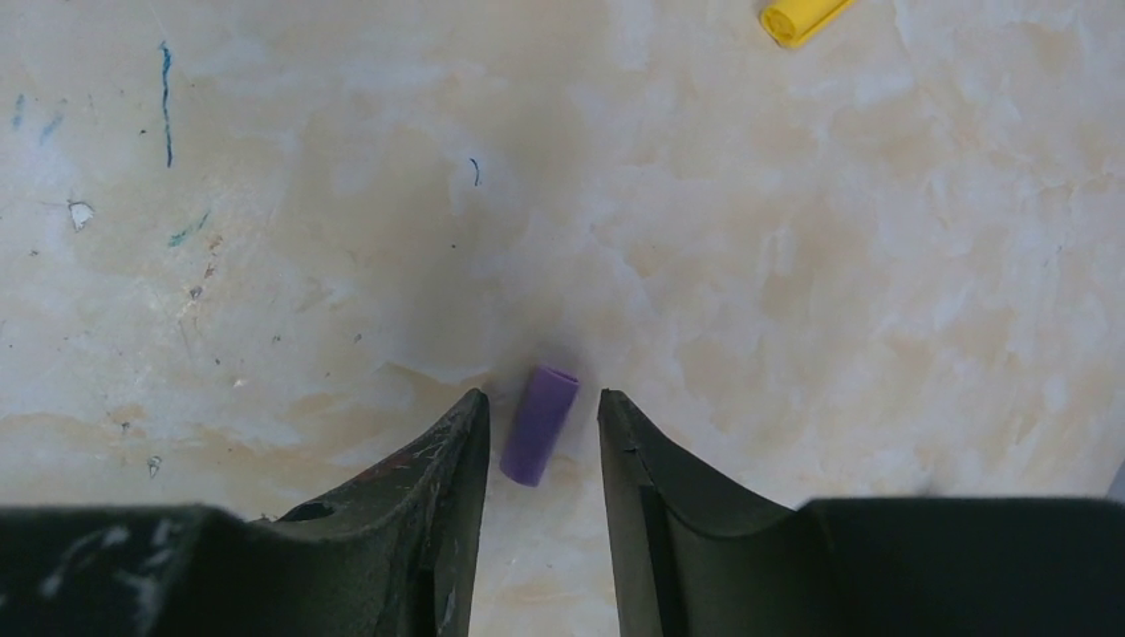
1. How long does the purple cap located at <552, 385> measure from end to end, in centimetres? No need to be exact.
3 cm.
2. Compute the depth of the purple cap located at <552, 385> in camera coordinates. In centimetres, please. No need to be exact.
15 cm.
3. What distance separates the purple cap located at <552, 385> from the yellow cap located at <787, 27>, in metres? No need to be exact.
0.12 m.
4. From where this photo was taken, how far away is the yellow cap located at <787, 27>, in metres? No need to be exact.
0.16 m.
